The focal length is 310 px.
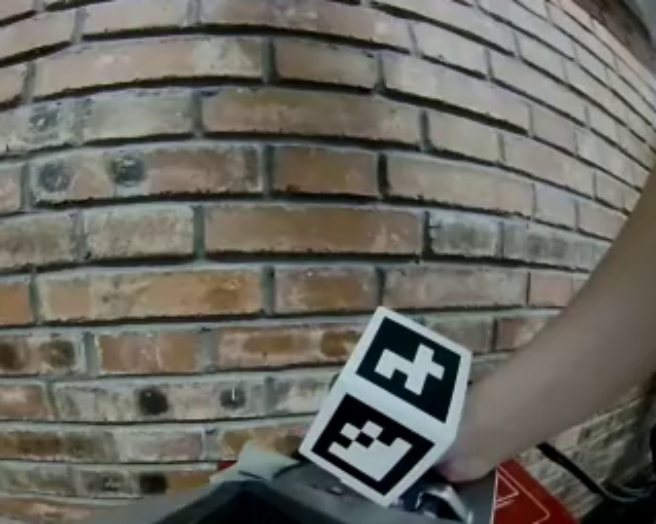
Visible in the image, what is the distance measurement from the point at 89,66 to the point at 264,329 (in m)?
0.33

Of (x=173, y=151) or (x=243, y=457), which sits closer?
(x=243, y=457)

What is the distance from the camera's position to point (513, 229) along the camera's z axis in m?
0.41

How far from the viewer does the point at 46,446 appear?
0.21 metres

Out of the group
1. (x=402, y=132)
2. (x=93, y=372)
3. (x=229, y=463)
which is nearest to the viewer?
(x=93, y=372)

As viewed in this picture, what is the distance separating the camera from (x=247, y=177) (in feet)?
0.97

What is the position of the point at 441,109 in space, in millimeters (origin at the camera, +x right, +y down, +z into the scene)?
(136, -179, 371)

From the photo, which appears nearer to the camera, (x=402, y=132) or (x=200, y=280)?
(x=200, y=280)

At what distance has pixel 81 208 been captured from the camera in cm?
23.9

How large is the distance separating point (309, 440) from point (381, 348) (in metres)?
0.07

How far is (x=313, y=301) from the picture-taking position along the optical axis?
1.053 ft

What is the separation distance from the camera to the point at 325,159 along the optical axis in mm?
323

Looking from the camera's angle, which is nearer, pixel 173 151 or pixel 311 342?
pixel 173 151

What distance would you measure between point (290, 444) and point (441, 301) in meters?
0.24

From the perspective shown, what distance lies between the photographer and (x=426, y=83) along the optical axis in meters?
0.36

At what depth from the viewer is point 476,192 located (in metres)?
0.39

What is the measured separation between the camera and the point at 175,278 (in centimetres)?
27.2

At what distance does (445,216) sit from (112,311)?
0.38 m

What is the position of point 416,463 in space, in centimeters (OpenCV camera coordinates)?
(5.0, 9.8, 14.0)

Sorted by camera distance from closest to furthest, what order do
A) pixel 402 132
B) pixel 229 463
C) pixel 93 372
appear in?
pixel 93 372, pixel 229 463, pixel 402 132

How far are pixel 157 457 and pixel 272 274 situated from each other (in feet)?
0.81

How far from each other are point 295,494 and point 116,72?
14.58 inches

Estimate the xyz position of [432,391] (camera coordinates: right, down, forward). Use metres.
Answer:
(0.056, 0.063, 0.152)
